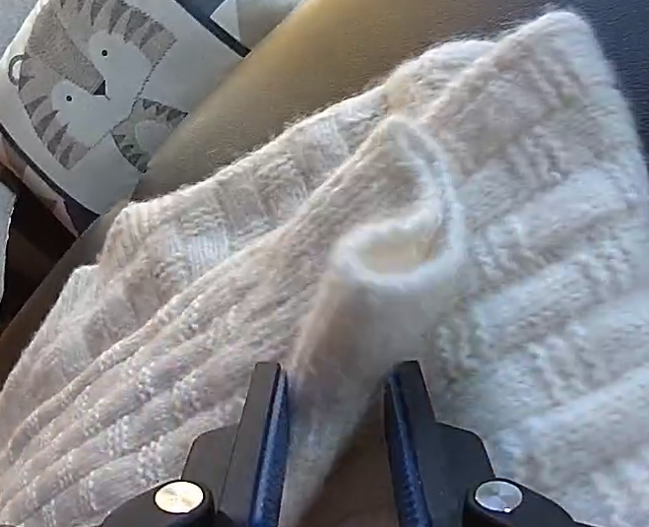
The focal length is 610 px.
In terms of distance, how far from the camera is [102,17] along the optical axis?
67.8cm

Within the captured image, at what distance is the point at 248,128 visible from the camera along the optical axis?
30.1 centimetres

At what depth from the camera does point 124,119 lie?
738 millimetres

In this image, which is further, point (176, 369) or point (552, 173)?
point (176, 369)

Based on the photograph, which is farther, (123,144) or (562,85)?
(123,144)

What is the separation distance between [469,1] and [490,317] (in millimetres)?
151

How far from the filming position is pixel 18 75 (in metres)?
0.733

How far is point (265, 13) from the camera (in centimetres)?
67.2

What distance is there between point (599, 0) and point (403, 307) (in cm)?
13.4

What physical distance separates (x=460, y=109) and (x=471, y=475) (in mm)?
99

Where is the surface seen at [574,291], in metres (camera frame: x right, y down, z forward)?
(0.053, 0.006, 0.122)

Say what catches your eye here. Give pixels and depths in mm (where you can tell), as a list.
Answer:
- sleeve cuff (398, 257)
- sweater (537, 278): 126 mm

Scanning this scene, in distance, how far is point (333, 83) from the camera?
0.867 ft

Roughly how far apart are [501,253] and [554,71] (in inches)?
2.25

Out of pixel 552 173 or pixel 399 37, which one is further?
pixel 399 37

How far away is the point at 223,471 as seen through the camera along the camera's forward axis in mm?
93

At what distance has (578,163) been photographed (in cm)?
13.8

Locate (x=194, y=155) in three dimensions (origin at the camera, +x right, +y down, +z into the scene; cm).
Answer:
(-7.4, -6.1, 33.4)
